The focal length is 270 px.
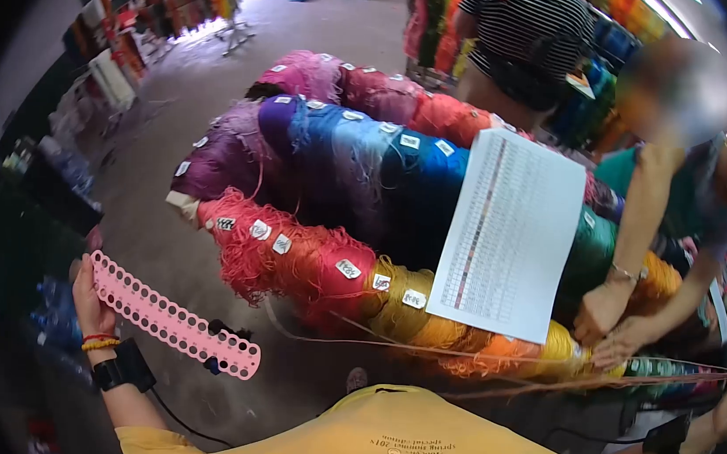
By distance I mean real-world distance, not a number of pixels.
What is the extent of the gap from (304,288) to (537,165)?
0.399 metres

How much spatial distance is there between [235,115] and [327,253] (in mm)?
291

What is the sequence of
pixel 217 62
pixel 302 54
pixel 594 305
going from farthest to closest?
1. pixel 217 62
2. pixel 302 54
3. pixel 594 305

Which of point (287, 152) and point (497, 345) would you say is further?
point (287, 152)

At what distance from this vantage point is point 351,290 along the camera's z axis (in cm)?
35.2

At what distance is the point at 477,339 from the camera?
1.122 feet

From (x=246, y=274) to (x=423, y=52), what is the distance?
5.571 feet

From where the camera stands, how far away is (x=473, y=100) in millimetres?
853

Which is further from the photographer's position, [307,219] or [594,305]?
[307,219]

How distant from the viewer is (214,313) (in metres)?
1.266

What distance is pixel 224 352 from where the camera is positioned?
0.301 meters

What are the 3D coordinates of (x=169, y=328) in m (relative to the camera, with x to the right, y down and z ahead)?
(-0.254, 0.127, 0.269)

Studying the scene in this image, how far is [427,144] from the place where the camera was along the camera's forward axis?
39.1 cm

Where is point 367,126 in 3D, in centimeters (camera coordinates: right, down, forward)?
(0.6, -15.8, 40.8)

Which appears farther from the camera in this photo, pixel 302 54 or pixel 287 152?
pixel 302 54

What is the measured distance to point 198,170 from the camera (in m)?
0.359

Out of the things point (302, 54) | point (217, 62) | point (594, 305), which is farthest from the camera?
point (217, 62)

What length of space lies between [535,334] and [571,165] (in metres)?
0.280

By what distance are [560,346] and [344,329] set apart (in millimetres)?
704

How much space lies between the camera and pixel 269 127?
1.395ft

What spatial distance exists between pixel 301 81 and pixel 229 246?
14.72 inches

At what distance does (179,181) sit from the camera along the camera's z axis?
35.3cm

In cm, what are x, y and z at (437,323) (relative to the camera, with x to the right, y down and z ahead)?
(10.0, 13.1, 34.4)
